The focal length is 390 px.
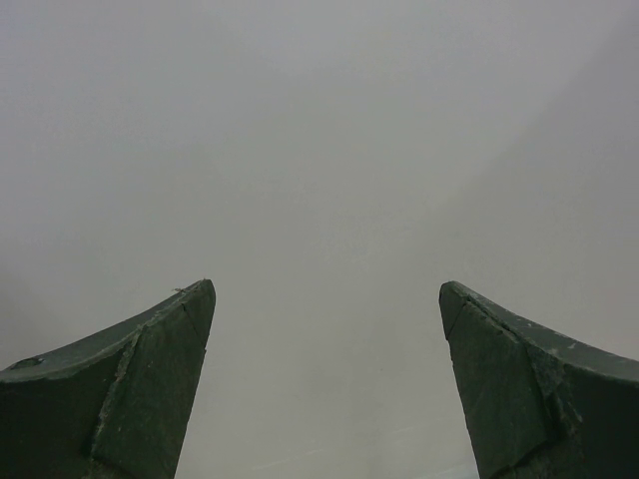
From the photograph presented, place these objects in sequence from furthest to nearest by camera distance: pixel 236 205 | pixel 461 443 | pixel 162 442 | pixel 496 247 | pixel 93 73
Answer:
pixel 461 443, pixel 496 247, pixel 236 205, pixel 93 73, pixel 162 442

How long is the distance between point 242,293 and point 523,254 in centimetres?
34.9

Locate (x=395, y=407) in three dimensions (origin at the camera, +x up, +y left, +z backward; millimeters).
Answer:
(-217, -92, -503)

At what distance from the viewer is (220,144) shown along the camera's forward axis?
35.2 centimetres

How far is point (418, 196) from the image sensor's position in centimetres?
42.5

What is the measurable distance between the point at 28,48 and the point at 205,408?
1.213 feet

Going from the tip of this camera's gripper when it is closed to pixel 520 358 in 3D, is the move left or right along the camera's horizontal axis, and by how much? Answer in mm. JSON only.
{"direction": "right", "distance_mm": 43}

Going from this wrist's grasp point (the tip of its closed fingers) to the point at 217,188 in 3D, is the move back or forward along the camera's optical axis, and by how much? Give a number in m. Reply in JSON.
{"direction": "forward", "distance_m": 0.214}

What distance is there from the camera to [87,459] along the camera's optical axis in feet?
0.24

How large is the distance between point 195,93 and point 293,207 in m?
0.14

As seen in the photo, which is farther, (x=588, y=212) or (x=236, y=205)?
(x=588, y=212)

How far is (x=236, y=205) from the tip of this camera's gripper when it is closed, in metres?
0.24

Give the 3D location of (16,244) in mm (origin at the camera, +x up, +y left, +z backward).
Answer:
(-4, 263, -329)

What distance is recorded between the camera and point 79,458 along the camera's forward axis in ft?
0.24

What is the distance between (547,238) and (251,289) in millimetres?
374

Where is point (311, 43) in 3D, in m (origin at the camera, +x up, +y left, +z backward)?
(0.177, 0.012, -0.348)

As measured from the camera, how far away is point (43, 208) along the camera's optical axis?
0.33 m

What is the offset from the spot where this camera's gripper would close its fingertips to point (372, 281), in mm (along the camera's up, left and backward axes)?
(-28, -53, -292)

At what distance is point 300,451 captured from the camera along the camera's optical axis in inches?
18.89

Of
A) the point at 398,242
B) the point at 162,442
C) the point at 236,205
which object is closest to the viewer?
the point at 162,442

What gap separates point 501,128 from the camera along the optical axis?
0.43 m

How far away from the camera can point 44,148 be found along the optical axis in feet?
1.03

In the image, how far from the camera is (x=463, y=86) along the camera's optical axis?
40.2 cm

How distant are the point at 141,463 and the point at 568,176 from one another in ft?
1.74

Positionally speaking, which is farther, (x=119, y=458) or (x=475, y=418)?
(x=475, y=418)

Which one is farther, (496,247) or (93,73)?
(496,247)

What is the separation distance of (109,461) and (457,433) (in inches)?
22.26
